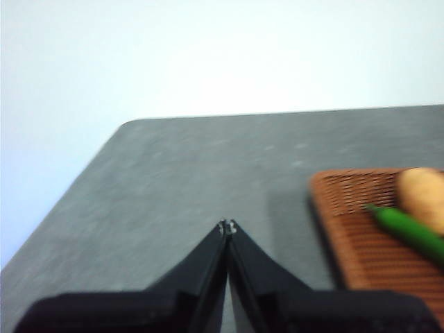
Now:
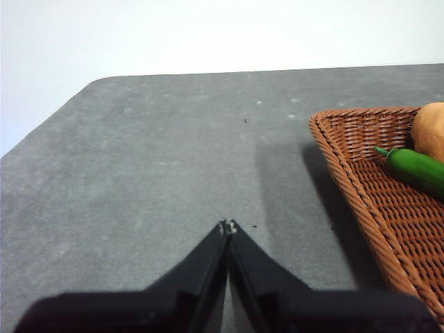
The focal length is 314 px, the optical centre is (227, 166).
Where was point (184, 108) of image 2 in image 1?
[205, 153]
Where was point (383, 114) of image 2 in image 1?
[374, 174]
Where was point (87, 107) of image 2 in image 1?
[121, 151]
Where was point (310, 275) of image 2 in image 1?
hidden
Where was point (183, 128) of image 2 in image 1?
[204, 175]
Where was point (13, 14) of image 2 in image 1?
[55, 67]
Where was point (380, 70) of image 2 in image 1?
[379, 113]
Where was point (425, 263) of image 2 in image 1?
hidden
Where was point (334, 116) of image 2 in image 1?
[331, 177]
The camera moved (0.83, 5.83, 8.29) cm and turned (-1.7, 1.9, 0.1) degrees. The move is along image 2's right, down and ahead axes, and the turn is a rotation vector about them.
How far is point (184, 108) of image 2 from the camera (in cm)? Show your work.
Match in image 1: (205, 153)
Lens distortion: small
With the camera's turn undone = (205, 153) rotated by (1.7, -1.9, -0.1) degrees = (194, 144)
Shift in y = 144 - 108 = 36 px
Pixels from centre = 144 - 166 = -22 px
Depth = (focal length * move down - pixels from centre * move ahead) / shift = (314 * 5.83 - (-22) * 8.29) / 36 = (1830.62 - (-182.38)) / 36 = 2013 / 36 = 55.9 cm
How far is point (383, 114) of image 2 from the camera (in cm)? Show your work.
Match in image 1: (374, 174)
Lens distortion: small
With the camera's turn undone = (374, 174) rotated by (1.7, -1.9, -0.1) degrees = (361, 164)
Shift in y = 164 - 114 = 50 px
Pixels from centre = 164 - 166 = -2 px
Depth = (focal length * move down - pixels from centre * move ahead) / shift = (314 * 5.83 - (-2) * 8.29) / 50 = (1830.62 - (-16.58)) / 50 = 1847.2 / 50 = 36.9 cm
